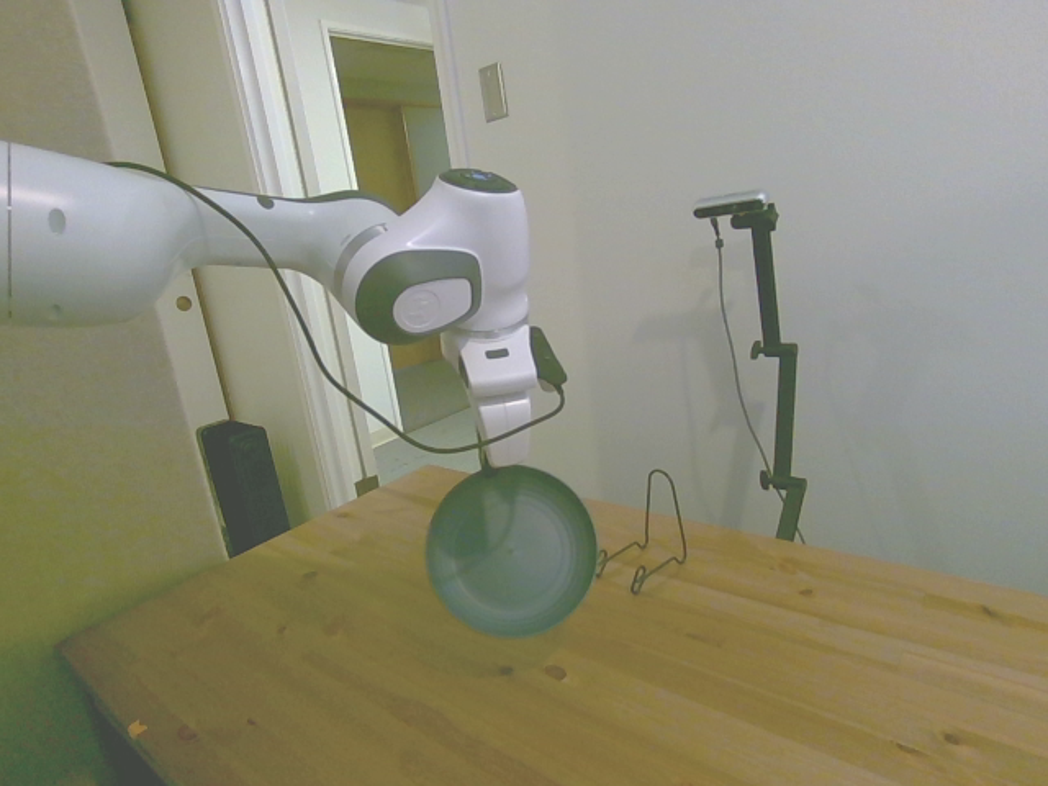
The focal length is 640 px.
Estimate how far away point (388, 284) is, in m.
0.50
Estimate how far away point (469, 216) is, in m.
0.52
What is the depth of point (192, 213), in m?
0.47
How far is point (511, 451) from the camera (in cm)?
60.6
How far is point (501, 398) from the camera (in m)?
0.59
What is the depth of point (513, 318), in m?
0.59
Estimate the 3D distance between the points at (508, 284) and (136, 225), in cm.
28.5
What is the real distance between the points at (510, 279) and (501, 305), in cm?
2.7
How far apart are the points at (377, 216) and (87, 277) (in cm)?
23.3
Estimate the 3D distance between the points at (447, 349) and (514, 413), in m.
0.10
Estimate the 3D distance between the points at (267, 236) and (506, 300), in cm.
21.2
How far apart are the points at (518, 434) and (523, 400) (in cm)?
3.4
